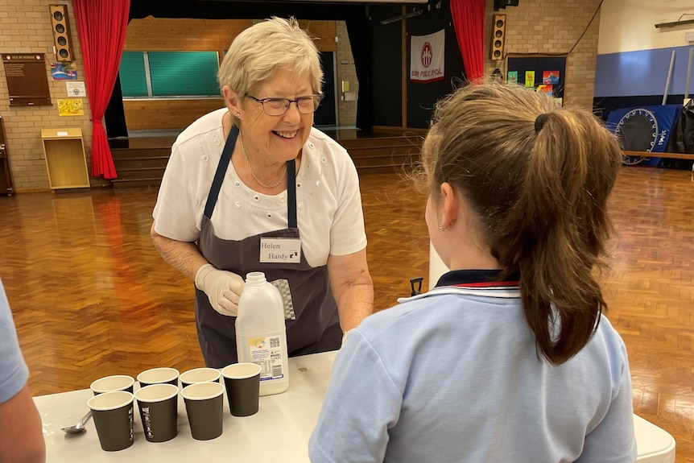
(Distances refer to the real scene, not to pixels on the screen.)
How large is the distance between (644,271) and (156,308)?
12.4ft

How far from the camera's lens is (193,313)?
3.73 meters

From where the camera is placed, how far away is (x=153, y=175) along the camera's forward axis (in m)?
9.21

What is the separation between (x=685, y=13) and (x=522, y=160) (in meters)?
11.5

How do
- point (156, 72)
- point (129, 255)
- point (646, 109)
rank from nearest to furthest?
point (129, 255), point (646, 109), point (156, 72)

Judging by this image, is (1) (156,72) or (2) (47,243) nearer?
(2) (47,243)

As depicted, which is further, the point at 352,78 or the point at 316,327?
the point at 352,78

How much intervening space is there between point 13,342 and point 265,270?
90 cm

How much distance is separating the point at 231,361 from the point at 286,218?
480 millimetres

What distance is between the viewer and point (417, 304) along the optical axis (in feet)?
2.26

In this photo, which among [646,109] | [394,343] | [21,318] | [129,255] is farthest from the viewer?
[646,109]

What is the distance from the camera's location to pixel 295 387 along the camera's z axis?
1282 millimetres

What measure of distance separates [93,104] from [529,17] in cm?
841

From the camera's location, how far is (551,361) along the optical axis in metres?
0.66

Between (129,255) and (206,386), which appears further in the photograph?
(129,255)

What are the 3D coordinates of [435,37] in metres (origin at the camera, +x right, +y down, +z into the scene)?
(1.92, -4.23, 11.81)

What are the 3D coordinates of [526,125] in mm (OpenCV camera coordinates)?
(214, -127, 645)

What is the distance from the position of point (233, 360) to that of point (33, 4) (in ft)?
30.3

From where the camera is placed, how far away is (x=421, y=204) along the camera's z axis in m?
7.29

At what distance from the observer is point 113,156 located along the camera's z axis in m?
9.27

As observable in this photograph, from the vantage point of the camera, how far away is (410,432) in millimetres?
674

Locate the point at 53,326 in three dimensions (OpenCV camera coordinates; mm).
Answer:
(-1912, 619, 3527)

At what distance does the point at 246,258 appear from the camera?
1.52 metres
